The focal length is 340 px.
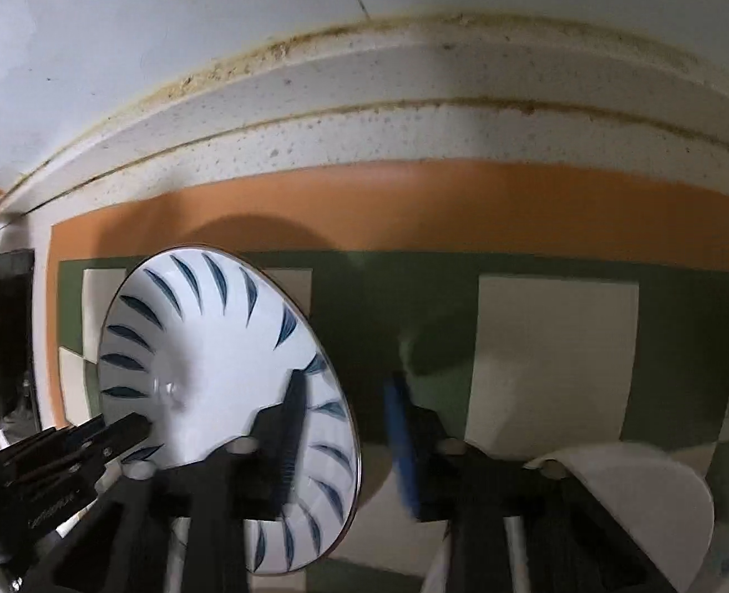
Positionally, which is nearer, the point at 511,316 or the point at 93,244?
the point at 511,316

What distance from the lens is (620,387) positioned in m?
0.11

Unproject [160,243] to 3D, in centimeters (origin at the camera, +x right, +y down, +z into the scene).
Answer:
(-11.9, -3.1, 17.5)

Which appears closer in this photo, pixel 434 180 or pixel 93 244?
pixel 434 180

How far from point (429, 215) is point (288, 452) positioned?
0.10m

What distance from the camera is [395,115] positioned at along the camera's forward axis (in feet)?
0.44

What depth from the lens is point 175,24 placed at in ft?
0.26

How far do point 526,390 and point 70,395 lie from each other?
0.34 meters

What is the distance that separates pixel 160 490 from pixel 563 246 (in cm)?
14.9

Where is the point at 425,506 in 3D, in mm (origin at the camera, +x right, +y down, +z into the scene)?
(14, 48, 67)

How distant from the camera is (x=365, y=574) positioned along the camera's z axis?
13.6 cm

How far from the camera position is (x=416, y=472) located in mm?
76

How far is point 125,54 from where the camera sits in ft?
0.29

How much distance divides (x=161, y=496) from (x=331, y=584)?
143 millimetres

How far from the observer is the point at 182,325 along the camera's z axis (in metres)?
0.16

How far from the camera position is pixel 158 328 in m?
0.16

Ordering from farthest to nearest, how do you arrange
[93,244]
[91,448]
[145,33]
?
[93,244] → [91,448] → [145,33]

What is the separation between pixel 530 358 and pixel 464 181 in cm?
7.3

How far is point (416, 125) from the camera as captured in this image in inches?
5.17

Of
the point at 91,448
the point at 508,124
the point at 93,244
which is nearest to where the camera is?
the point at 508,124

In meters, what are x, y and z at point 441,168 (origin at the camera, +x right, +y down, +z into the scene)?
(0.031, -0.051, 0.130)

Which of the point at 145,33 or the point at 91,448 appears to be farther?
the point at 91,448

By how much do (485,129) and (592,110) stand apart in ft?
0.17
